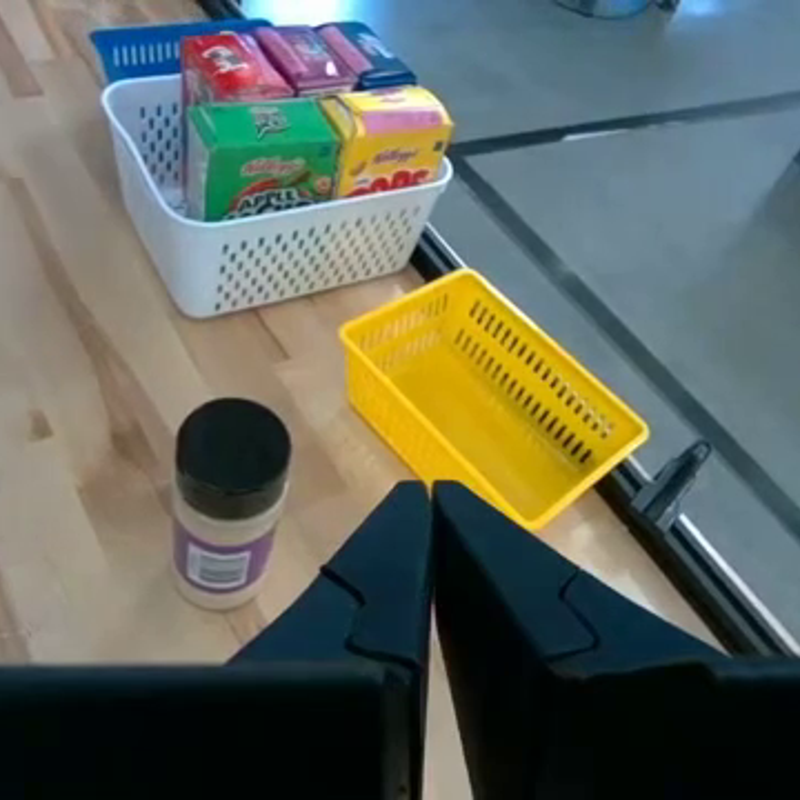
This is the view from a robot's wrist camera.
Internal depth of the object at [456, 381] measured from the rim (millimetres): 55 millimetres
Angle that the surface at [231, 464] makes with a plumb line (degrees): 88°
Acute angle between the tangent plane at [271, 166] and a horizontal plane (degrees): 88°
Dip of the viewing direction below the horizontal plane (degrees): 49°
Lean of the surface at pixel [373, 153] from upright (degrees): 1°
